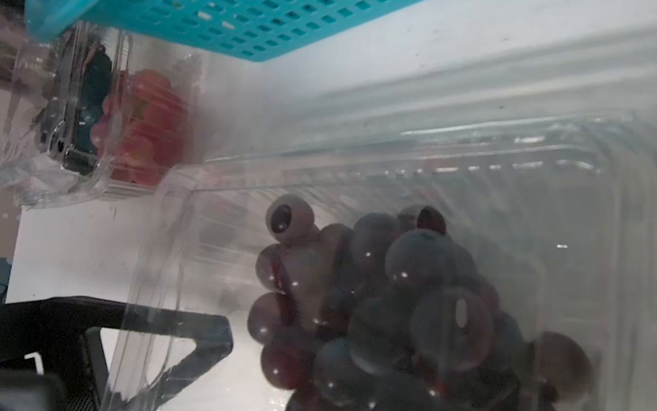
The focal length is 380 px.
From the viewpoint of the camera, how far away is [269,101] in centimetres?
24.8

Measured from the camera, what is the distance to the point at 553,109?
0.133 m

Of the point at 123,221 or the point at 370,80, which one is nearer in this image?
the point at 370,80

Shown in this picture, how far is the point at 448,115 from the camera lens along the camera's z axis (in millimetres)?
162

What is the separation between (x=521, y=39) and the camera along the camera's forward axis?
0.477ft

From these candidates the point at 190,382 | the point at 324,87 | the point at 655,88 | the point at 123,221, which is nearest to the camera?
the point at 655,88

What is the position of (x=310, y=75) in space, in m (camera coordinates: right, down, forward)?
(-0.008, -0.068, 0.227)

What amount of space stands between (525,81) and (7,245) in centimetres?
72.5

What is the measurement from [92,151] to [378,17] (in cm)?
20.4

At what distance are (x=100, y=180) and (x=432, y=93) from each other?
0.211 m

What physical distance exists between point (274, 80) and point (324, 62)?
0.137 feet

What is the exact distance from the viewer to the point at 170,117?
0.300m

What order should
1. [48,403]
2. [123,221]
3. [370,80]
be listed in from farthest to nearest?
[123,221]
[370,80]
[48,403]

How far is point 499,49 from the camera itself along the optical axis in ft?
0.496

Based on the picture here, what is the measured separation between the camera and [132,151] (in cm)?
27.7

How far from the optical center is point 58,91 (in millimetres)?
287

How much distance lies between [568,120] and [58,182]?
31.3cm

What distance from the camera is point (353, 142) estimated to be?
7.71 inches

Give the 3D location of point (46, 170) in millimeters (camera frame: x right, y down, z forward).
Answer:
(-185, -20, 290)

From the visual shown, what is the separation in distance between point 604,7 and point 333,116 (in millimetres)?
127

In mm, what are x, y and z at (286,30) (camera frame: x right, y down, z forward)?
(-19, -83, 207)

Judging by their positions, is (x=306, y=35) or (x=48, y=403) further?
(x=306, y=35)

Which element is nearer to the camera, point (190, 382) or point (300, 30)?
point (190, 382)
